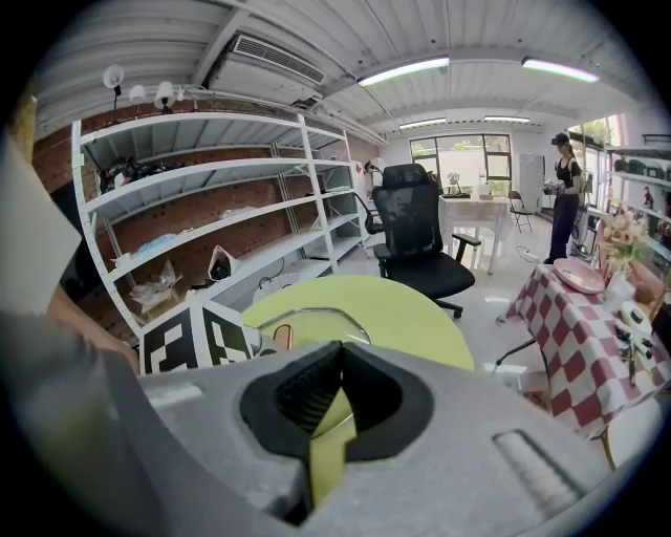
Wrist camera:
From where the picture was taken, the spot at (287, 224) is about 88.9 inches away.
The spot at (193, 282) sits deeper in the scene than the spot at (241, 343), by 46.9 inches.
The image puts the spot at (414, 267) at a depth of 40.5 inches.
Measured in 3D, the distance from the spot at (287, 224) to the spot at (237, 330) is 91.8 inches.
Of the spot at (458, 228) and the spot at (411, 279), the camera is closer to the spot at (411, 279).
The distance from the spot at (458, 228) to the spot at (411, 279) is 38.6 inches.
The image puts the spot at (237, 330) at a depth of 4.4 inches.
